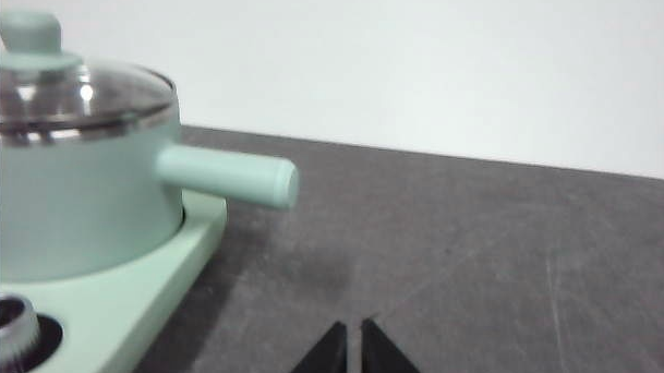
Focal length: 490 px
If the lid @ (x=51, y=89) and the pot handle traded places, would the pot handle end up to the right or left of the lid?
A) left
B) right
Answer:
A) left
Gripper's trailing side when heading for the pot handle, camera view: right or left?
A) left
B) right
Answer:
B) right
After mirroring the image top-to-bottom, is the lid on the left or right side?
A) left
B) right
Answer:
A) left
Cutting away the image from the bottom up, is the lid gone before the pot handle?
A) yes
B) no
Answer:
B) no
